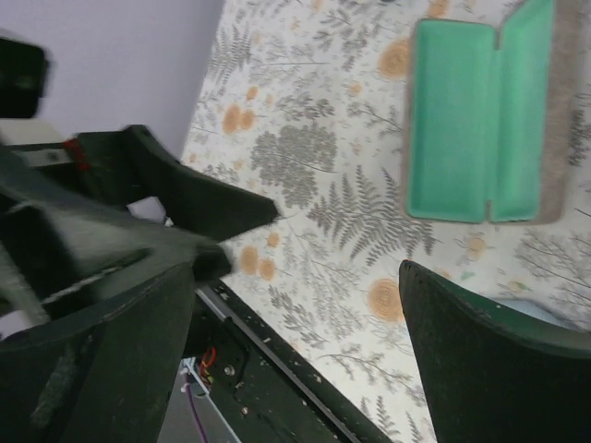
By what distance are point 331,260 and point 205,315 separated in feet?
0.815

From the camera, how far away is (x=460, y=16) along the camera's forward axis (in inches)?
12.50

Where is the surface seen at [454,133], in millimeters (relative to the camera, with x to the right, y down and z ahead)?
(122, -72, 283)

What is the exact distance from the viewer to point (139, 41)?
61.5cm

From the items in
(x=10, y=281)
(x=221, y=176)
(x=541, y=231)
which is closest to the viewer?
(x=10, y=281)

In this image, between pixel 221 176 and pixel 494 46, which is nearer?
pixel 494 46

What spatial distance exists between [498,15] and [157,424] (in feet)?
1.195

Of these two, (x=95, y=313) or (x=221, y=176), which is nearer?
(x=95, y=313)

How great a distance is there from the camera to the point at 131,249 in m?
0.150

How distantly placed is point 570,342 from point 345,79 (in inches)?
15.14

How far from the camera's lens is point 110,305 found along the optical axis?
0.096 metres

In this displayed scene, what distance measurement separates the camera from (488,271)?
286 mm

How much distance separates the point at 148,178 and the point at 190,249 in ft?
0.402

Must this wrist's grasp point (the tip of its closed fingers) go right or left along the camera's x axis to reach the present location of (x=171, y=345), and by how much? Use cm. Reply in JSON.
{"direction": "left", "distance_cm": 4.1}

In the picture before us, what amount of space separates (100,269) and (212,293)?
416 mm

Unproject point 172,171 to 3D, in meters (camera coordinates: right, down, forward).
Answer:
(-0.085, -0.036, 0.241)

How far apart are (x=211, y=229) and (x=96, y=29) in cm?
52.1

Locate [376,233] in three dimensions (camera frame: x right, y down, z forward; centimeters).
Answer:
(7.7, 0.8, 36.1)

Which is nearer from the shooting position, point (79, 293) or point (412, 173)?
point (79, 293)

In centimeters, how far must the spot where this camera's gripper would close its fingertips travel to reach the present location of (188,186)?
12.6

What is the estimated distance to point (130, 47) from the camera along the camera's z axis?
60.9 centimetres

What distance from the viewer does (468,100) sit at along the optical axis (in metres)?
0.283

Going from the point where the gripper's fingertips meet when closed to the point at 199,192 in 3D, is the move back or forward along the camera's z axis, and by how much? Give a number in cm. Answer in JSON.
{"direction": "forward", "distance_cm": 9.3}

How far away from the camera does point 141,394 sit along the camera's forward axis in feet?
0.325

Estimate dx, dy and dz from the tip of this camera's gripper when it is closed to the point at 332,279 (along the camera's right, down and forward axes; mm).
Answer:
(38, 39, 245)

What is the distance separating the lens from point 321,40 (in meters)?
0.434

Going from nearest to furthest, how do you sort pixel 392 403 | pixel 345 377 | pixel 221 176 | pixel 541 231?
pixel 541 231, pixel 392 403, pixel 345 377, pixel 221 176
